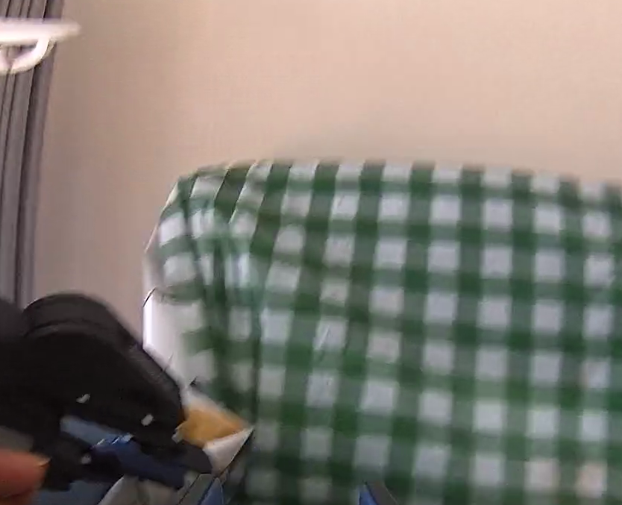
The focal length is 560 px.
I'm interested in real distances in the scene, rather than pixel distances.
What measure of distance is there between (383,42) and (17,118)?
641 mm

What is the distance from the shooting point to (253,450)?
1.911 ft

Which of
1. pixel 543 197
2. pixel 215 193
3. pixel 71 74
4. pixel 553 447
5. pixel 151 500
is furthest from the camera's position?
pixel 71 74

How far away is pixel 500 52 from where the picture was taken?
767 millimetres

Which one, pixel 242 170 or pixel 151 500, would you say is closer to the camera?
pixel 151 500

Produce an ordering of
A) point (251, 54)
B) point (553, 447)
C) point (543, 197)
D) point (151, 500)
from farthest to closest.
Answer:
1. point (251, 54)
2. point (543, 197)
3. point (553, 447)
4. point (151, 500)

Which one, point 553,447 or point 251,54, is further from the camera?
point 251,54

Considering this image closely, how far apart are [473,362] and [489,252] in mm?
126

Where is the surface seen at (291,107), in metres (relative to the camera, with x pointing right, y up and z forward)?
(-0.028, 0.229, 0.853)

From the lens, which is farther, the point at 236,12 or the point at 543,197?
the point at 236,12

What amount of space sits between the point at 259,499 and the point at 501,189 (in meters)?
0.458

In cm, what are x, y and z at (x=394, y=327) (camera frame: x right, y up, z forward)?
(9.1, -7.9, 59.6)

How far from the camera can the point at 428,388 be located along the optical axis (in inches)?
21.95

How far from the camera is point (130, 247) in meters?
0.929

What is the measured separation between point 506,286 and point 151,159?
2.037 ft

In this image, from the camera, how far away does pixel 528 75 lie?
2.469ft

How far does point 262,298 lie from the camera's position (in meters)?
0.605

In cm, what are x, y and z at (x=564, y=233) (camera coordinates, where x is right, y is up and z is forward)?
(28.8, 3.2, 59.1)

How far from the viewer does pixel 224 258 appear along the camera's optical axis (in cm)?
63.8

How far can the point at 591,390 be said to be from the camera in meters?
0.535

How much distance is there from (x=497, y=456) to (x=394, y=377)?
0.443 ft

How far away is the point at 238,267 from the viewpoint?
628 mm

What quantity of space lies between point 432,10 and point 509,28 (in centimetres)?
11.9
